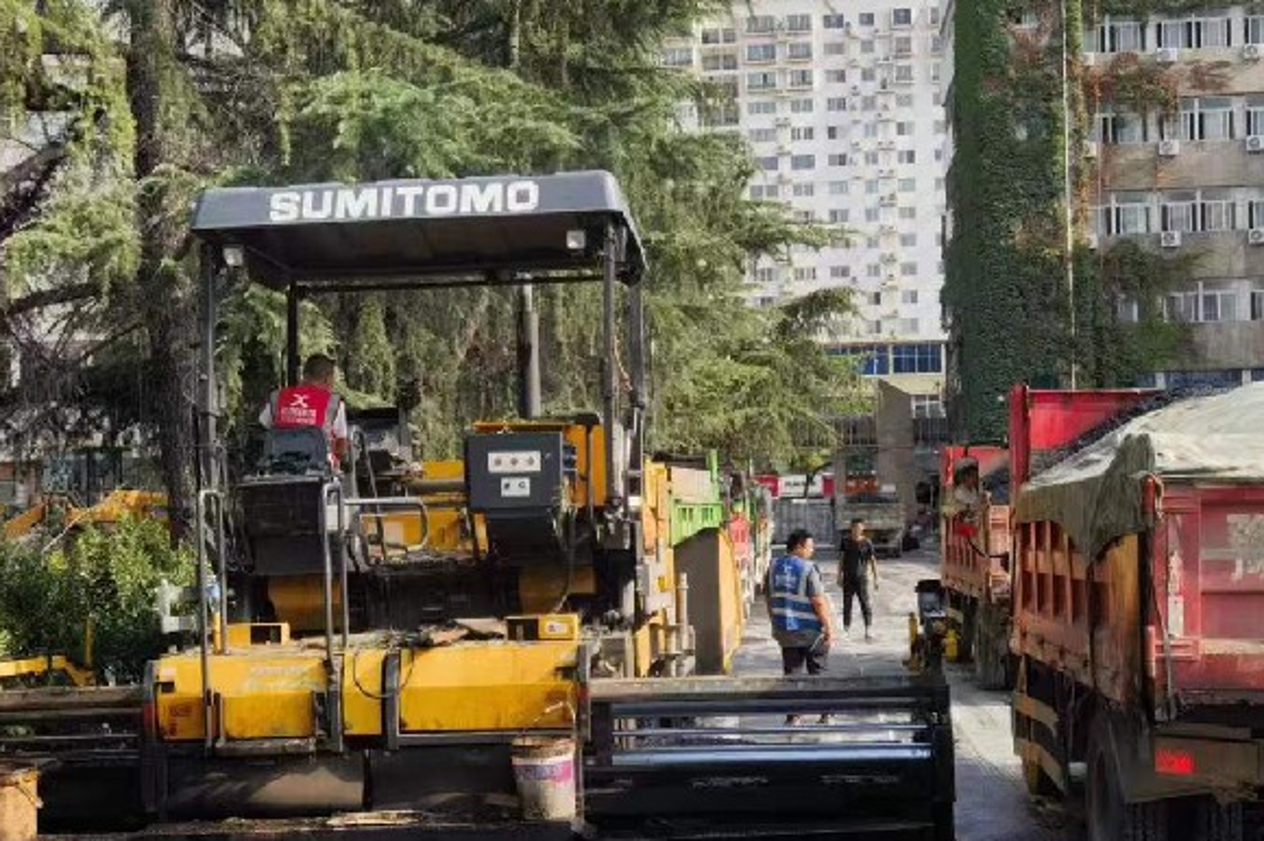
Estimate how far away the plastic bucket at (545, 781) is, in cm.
766.0
